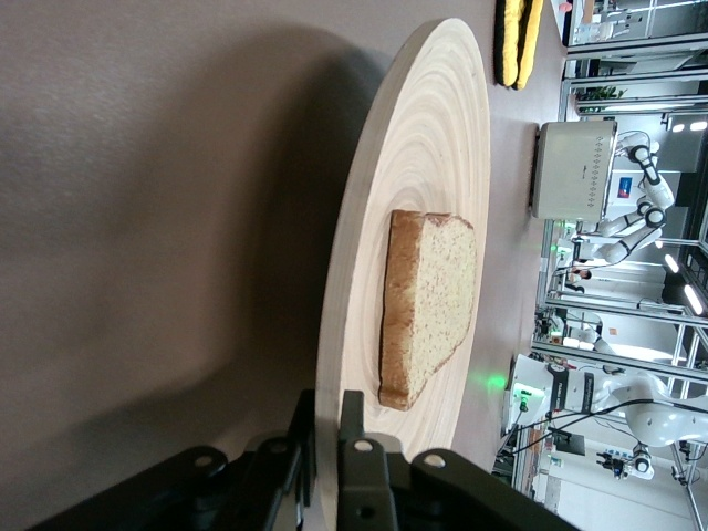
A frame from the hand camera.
- the surface at [556, 148] camera range (mm): 1062
- the surface at [97, 459] distance from viewpoint (mm): 128
- camera range to the plate seen at [433, 133] (mm): 253
